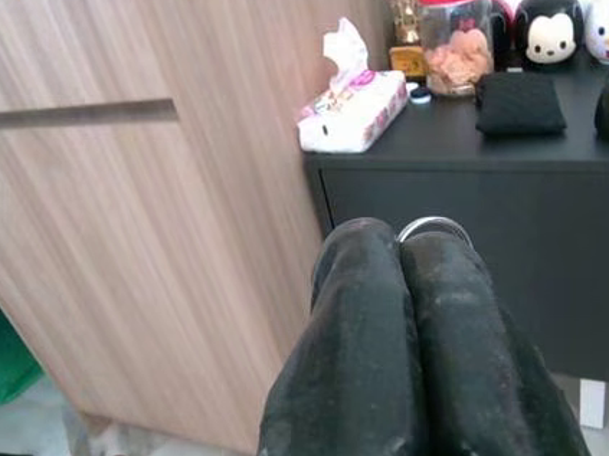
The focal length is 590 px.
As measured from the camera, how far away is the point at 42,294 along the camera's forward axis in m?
0.910

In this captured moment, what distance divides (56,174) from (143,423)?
0.494 metres

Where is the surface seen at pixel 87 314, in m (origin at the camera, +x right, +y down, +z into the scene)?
(-0.319, 0.128, 0.883)

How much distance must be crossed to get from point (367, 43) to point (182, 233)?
1.389 feet

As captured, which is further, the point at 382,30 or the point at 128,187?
the point at 382,30

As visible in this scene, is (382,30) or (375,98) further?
(382,30)

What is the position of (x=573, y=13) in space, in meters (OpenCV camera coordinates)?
(0.372, -0.297, 0.770)

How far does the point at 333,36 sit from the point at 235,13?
13.5 cm

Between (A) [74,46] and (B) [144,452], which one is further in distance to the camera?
(B) [144,452]

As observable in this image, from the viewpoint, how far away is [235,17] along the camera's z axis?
621 millimetres

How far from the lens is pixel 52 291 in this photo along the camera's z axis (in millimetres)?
889

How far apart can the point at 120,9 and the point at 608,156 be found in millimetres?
492

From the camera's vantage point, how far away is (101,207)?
721 mm

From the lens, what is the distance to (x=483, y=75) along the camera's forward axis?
75.7cm

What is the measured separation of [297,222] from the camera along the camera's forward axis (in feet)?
2.448

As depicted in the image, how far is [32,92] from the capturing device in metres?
0.658

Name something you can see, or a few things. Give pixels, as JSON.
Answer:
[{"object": "keys", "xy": [432, 228]}]

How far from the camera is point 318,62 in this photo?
30.23 inches
